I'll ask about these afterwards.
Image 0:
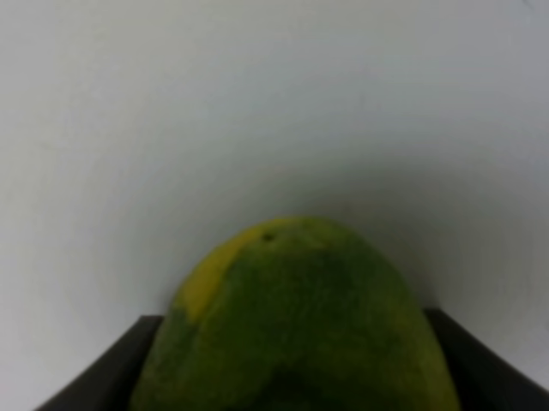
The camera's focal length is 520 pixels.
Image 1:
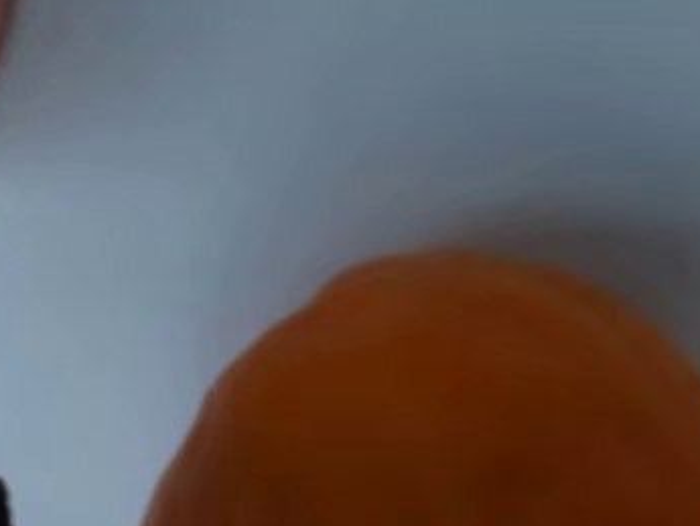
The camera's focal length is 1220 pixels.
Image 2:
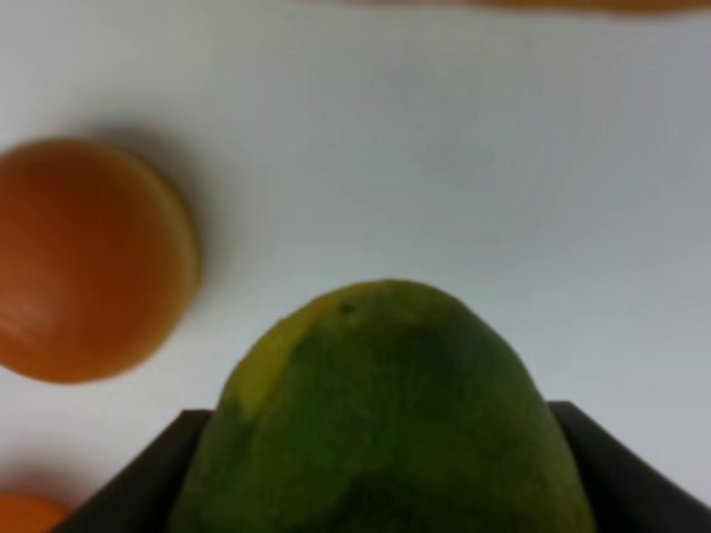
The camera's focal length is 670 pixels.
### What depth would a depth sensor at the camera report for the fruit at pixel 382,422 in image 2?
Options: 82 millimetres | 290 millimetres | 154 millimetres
82 millimetres

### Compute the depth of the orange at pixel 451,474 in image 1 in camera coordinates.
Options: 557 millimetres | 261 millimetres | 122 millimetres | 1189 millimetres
122 millimetres

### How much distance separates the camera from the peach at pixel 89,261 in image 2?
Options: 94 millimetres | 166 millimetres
166 millimetres

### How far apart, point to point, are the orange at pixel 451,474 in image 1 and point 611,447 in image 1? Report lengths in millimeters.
17 millimetres

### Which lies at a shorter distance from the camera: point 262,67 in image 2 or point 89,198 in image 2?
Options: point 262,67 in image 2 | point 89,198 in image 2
point 89,198 in image 2

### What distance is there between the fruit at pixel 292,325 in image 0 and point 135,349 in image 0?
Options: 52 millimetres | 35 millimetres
35 millimetres

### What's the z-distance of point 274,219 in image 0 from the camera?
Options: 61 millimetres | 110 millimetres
110 millimetres

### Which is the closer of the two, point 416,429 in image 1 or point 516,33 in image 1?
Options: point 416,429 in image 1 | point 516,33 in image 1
point 416,429 in image 1

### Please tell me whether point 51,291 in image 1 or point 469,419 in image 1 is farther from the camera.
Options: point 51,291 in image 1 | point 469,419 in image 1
point 51,291 in image 1

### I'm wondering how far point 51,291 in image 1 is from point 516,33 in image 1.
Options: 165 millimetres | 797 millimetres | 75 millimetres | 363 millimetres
75 millimetres

